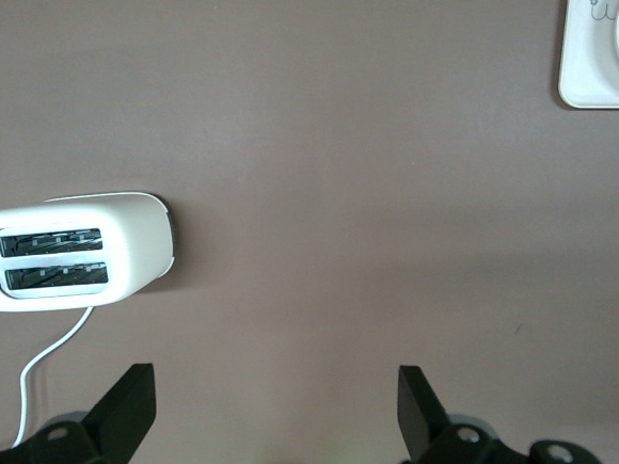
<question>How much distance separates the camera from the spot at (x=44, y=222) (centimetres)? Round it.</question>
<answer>49 centimetres.</answer>
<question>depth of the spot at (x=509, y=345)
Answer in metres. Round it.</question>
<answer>0.67 metres.</answer>
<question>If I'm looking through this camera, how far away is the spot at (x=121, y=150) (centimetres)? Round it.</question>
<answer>63 centimetres.</answer>
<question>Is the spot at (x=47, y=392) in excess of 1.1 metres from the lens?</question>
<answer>No.</answer>
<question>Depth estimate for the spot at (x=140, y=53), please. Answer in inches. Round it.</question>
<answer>24 inches.</answer>
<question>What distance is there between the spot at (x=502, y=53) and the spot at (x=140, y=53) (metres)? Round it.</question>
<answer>0.53 metres.</answer>
